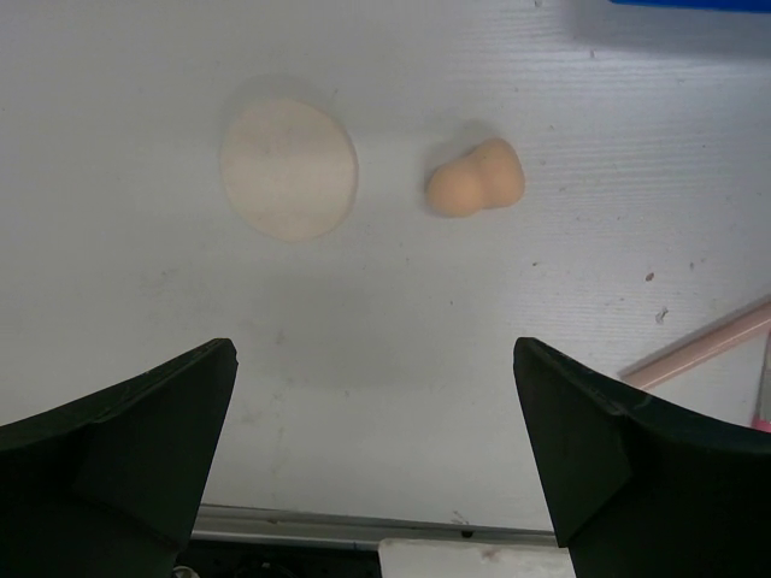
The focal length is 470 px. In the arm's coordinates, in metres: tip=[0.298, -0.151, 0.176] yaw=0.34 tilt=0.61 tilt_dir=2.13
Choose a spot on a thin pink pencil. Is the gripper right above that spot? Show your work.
Thin pink pencil: pixel (753, 322)
Spot straight below the gripper: (419, 246)
Offset right in the picture: about 0.207 m
Offset up in the picture: about -0.042 m
Picture right, in the arm's axes = (cos(yaw), sin(yaw)) = (cos(0.34), sin(0.34)) = (0.943, 0.333)
Picture up, in the arm's axes = (-sin(yaw), cos(yaw)) = (-0.333, 0.943)
Move = offset right * picture right + offset up * picture up = 0.207 * (0.943, 0.333) + (-0.042) * (-0.333, 0.943) = (0.209, 0.029) m
Goal = tip + move = (0.298, -0.151) + (0.209, 0.029) = (0.507, -0.122) m
Length of the move = sqrt(0.209^2 + 0.029^2) = 0.211 m
Lined up (within 0.02 m)? 0.211 >= 0.02, so no
